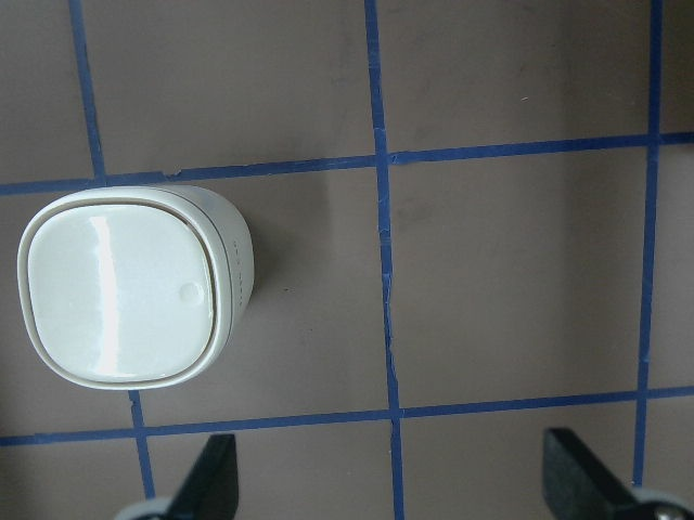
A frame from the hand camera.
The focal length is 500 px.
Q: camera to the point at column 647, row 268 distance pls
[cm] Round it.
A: 45cm
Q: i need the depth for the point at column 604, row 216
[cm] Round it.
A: 44cm
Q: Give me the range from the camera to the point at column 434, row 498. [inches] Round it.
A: 19in
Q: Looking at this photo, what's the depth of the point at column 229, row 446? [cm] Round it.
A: 14cm
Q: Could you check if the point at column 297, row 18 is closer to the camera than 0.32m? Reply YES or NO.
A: NO
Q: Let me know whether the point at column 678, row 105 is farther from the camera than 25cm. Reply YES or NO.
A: YES
